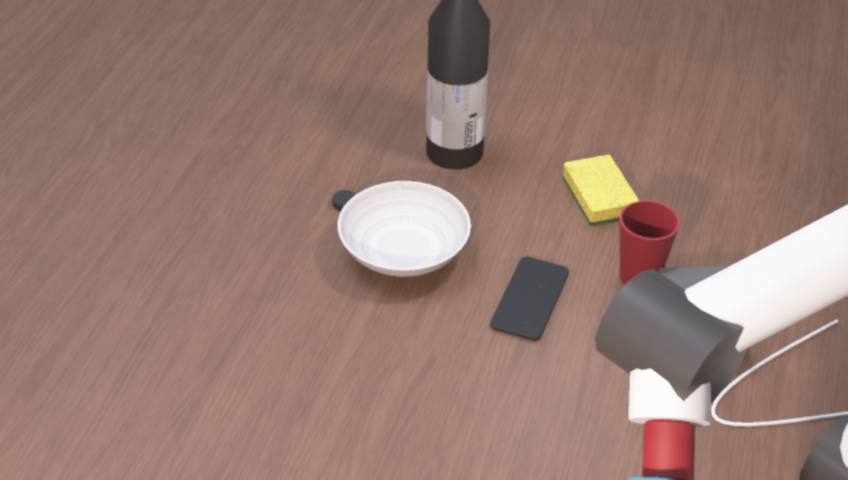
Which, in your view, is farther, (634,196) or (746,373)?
(634,196)

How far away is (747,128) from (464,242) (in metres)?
0.56

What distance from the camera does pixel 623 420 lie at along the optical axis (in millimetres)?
1585

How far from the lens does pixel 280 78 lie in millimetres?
2106

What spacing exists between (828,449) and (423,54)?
1056 millimetres

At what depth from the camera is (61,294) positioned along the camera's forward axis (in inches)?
68.31

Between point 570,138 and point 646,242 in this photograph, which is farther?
point 570,138

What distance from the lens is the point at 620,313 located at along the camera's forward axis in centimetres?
111.1

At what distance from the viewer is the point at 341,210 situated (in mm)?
1864

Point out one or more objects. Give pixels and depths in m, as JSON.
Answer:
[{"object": "cup", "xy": [647, 226], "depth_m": 1.751}, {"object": "phone", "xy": [529, 298], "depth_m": 1.728}]

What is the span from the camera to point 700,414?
1087 millimetres

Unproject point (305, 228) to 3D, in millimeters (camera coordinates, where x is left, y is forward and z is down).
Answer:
(169, 1838, -16)

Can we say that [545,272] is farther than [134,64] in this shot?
No

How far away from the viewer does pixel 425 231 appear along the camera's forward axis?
1829 mm

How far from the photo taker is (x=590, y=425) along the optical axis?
1.58 meters

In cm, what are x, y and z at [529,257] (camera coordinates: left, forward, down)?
(-14.7, 178.7, 2.4)

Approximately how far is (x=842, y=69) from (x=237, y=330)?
1.12 meters

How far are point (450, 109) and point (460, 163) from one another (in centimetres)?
10.2
